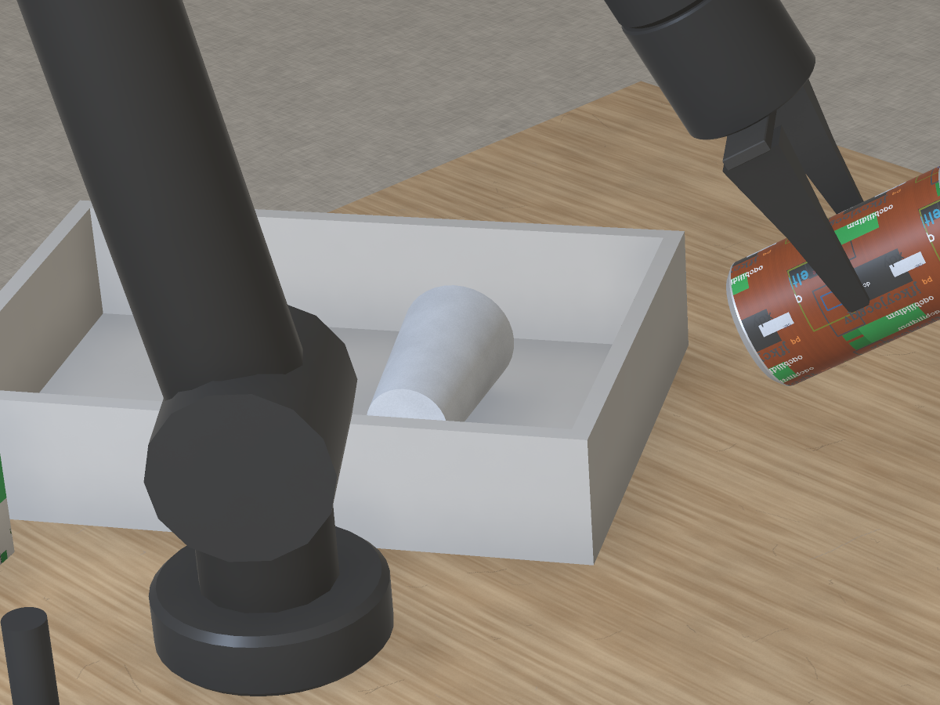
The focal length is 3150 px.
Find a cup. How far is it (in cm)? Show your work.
Pixel: (444, 356)
Endpoints: (395, 342), (495, 381)
Apparent size = sqrt((495 - 395)**2 + (381 - 342)**2) = 107 px
True size ~ 6.2 cm
Distance from the camera = focal length * true size / apparent size = 3150 * 6.2 / 107 = 182.5 cm
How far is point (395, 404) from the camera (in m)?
1.730
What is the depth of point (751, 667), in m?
1.562
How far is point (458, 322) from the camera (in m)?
1.784
